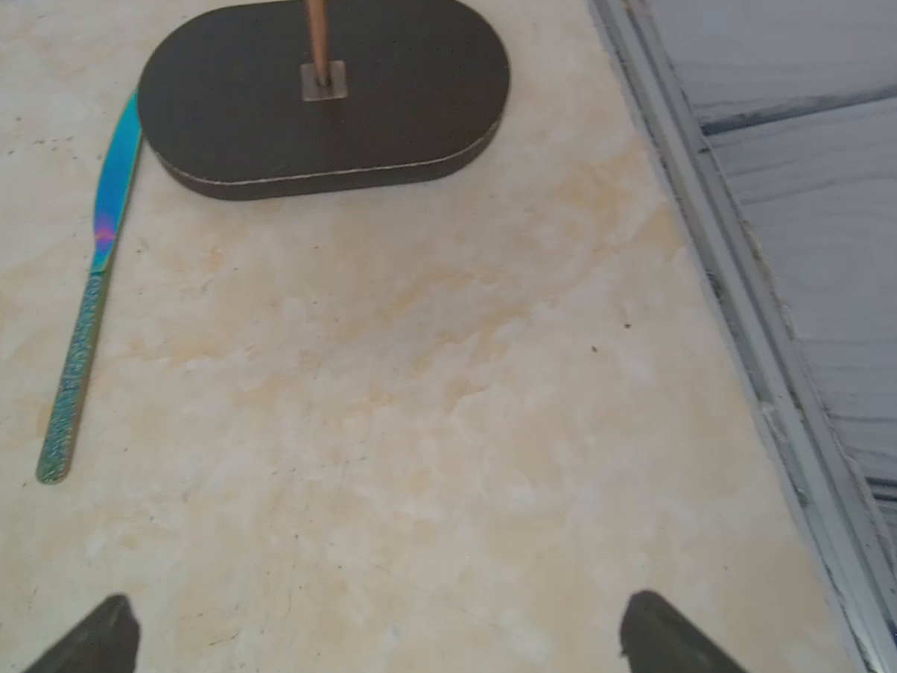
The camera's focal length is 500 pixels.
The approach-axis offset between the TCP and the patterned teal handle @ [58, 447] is 13 centimetres.
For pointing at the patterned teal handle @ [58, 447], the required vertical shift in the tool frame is down.
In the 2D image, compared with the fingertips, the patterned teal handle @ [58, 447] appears higher.
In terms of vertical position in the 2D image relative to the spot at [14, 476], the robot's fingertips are further down.
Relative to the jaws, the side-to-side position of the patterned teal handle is 16 centimetres to the left.
